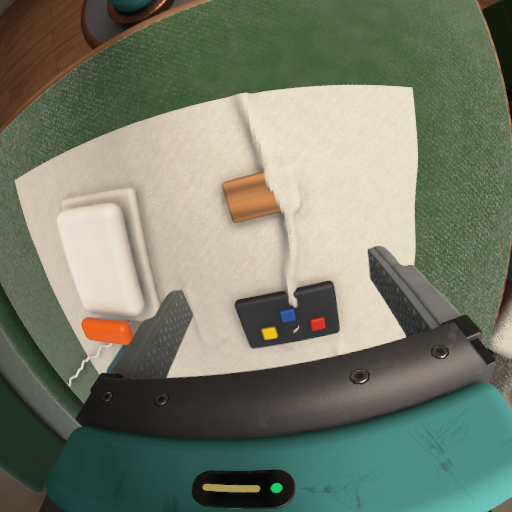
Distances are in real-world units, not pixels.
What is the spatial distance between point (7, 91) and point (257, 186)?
7.027 ft

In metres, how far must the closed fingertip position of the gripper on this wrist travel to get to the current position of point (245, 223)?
0.372

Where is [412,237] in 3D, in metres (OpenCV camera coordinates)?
(0.336, -0.040, 0.498)

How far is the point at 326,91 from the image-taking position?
1.316ft

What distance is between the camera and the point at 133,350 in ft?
0.345

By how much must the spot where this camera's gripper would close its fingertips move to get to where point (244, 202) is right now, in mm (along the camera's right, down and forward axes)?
(-32, -114, 321)

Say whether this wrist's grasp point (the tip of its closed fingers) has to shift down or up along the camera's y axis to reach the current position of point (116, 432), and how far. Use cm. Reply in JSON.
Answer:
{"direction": "down", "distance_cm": 2.9}

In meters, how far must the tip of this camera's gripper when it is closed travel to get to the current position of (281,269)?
0.390

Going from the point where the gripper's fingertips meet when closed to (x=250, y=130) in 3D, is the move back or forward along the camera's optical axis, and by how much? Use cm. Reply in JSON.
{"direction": "forward", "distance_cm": 27.5}

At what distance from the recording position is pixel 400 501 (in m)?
0.024

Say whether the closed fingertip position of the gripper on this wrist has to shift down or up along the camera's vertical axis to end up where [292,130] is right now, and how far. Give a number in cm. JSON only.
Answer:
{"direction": "up", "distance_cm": 24.3}

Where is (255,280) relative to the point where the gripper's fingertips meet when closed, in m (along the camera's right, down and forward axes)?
(-0.012, 0.035, 0.411)

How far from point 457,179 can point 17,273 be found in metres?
1.255

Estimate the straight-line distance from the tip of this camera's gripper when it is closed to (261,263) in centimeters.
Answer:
39.4

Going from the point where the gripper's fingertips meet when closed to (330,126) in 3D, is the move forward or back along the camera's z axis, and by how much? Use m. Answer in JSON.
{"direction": "forward", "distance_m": 0.275}

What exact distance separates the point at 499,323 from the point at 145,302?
1075 millimetres

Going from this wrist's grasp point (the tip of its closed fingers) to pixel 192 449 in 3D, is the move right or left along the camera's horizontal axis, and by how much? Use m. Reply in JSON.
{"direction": "left", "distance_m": 0.024}

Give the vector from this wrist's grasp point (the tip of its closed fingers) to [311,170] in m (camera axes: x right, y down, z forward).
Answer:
(0.090, -0.173, 0.307)

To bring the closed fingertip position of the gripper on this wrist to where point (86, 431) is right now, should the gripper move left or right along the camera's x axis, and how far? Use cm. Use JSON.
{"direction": "left", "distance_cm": 5.7}

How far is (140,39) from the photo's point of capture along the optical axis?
1.206 ft
